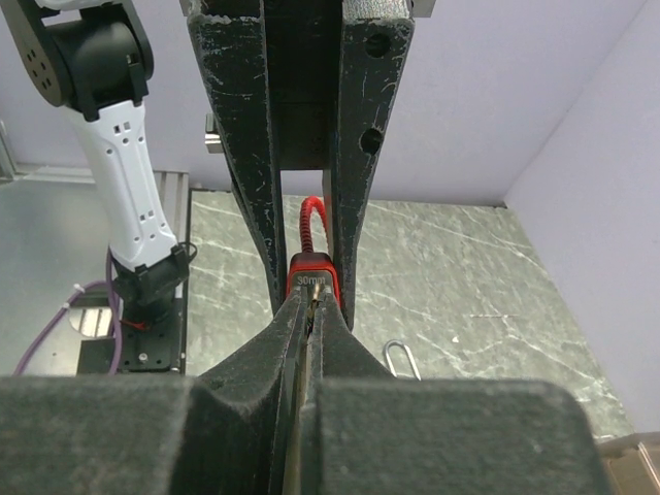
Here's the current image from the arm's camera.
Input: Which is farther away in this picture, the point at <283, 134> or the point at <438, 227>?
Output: point at <438, 227>
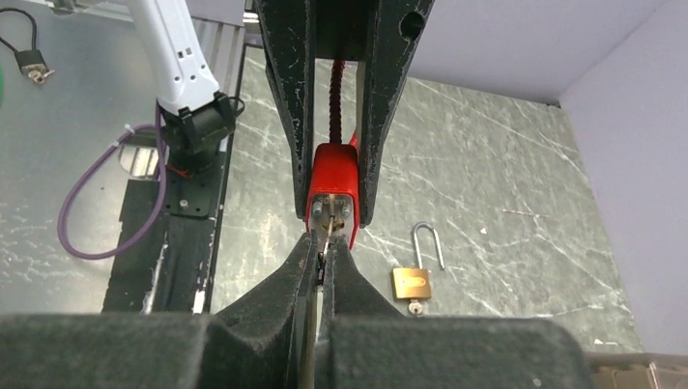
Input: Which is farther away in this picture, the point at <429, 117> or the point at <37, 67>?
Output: point at <429, 117>
